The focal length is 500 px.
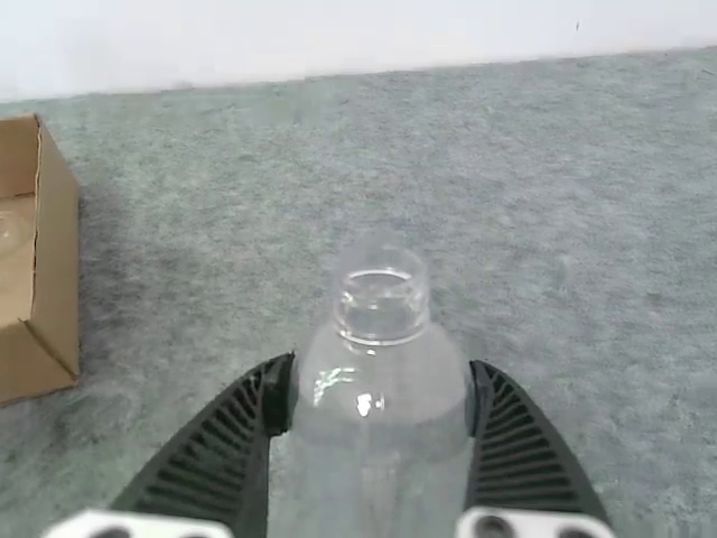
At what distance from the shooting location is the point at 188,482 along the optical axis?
0.09 metres

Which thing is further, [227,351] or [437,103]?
[437,103]

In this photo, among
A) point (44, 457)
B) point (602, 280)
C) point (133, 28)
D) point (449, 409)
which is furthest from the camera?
point (133, 28)

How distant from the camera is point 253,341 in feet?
0.86

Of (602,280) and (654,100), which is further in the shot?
(654,100)

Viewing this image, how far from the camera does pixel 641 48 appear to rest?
484mm

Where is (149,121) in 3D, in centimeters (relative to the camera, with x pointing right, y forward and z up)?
(-16.6, 38.4, 11.3)

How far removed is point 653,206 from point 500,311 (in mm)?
150

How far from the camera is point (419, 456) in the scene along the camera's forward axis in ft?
0.37

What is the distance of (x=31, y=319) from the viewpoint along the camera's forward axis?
20.3 cm

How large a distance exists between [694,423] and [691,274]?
102 mm

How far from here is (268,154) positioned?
0.36m

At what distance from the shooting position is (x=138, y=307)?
0.27 metres

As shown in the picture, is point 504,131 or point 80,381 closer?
point 80,381

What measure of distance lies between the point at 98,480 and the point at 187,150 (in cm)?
23.0

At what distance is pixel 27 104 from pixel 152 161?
0.14m

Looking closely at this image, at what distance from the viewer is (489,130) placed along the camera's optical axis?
15.48 inches

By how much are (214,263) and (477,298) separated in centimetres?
15.3

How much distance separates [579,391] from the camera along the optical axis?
0.25m

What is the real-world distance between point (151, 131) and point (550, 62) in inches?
13.85

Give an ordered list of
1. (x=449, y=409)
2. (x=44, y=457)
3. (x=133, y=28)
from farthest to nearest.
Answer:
1. (x=133, y=28)
2. (x=44, y=457)
3. (x=449, y=409)

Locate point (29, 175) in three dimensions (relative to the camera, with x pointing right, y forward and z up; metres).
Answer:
(-0.208, 0.310, 0.058)

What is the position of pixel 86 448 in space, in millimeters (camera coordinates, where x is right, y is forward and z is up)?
(-124, 223, -78)
